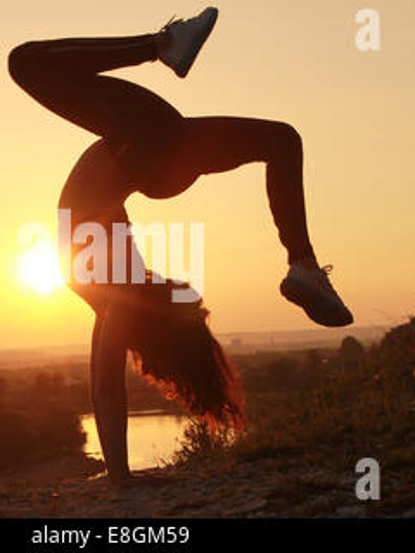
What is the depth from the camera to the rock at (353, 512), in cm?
368.2
